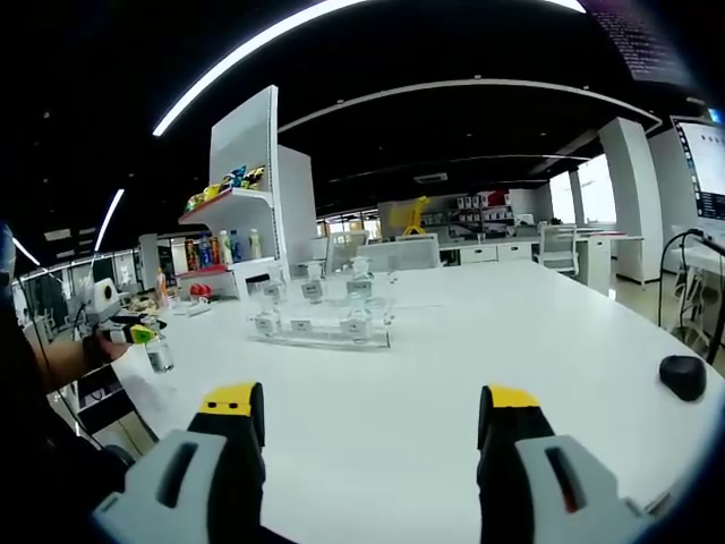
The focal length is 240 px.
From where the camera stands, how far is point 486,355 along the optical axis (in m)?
0.32

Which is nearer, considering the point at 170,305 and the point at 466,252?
the point at 170,305

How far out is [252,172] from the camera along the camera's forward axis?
1175 millimetres

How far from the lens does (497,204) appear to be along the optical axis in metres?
5.36

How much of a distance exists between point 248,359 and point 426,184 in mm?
6174

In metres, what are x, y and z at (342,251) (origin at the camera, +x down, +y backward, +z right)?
(-0.167, -1.768, -0.213)

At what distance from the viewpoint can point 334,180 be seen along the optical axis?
5262 millimetres

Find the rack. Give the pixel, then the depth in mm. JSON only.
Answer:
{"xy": [314, 328], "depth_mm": 446}

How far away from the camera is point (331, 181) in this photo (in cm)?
527.4

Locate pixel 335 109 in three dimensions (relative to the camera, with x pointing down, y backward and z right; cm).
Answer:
(-220.0, -263.8, -47.6)

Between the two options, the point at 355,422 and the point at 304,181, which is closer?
the point at 355,422

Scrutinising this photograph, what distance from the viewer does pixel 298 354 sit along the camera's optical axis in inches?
16.32

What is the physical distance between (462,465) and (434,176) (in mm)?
5975

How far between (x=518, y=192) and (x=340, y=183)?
4.60 meters

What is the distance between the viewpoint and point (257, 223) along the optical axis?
128.1 centimetres

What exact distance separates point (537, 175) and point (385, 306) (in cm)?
669.5

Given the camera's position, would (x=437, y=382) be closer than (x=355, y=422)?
No

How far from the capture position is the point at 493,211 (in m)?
5.41
